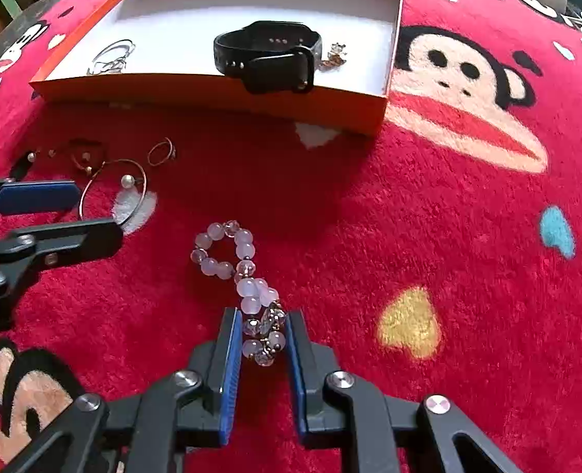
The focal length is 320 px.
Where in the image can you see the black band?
(263, 55)

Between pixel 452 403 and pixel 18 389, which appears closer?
pixel 452 403

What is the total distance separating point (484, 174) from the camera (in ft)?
0.487

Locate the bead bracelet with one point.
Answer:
(244,286)

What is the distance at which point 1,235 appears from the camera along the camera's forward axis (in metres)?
0.159

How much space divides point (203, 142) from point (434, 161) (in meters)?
0.127

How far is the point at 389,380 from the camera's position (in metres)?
0.117

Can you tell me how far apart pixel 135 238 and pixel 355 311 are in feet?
0.369

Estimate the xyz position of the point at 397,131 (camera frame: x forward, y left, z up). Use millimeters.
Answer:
(161, -60, 57)

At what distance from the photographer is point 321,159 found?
157 millimetres

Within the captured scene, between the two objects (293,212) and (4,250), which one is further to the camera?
(293,212)

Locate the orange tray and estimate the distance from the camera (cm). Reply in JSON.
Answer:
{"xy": [207, 97], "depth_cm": 16.7}

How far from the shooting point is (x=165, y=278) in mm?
139

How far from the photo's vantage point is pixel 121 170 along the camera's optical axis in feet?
0.546

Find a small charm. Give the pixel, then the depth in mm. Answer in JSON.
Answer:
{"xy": [336, 55], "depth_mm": 185}

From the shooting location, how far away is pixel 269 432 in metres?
0.111

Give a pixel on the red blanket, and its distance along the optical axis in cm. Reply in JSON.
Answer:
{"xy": [440, 239], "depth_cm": 13.7}

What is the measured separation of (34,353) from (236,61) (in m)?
0.192

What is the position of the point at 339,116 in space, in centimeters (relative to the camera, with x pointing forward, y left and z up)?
(15.2, -2.6, 6.1)

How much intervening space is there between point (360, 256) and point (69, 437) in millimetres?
125

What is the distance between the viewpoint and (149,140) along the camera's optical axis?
0.173 m
